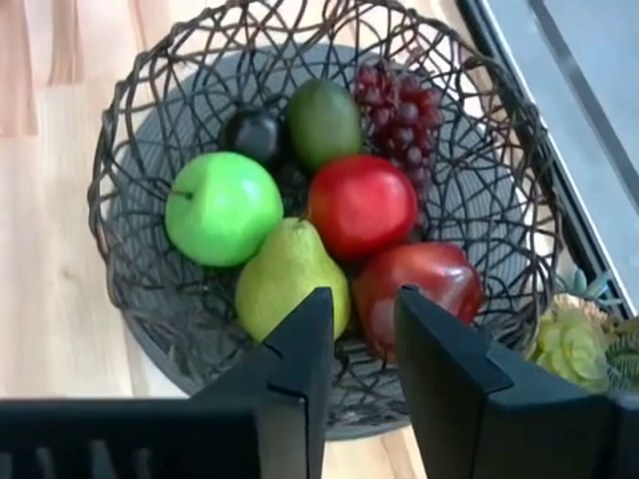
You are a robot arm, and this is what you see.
**In the robot's view, is the green apple narrower than 3 cm? Answer yes or no.**
No.

**To get the basket at (211,84) onto the pear, is the required image direction down or up?**
Down.

**Please state whether the basket at (211,84) is down or up from the green apple in the image frame.**
Up.

